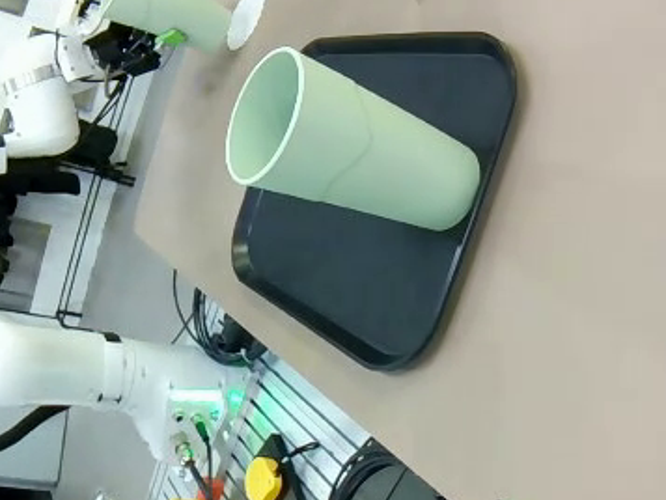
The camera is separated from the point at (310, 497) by 0.692 metres.
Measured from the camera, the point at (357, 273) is 0.542 metres away.
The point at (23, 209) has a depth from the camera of 3.100 metres.
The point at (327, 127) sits 0.367 metres from the camera.
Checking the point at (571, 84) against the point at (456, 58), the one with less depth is the point at (571, 84).
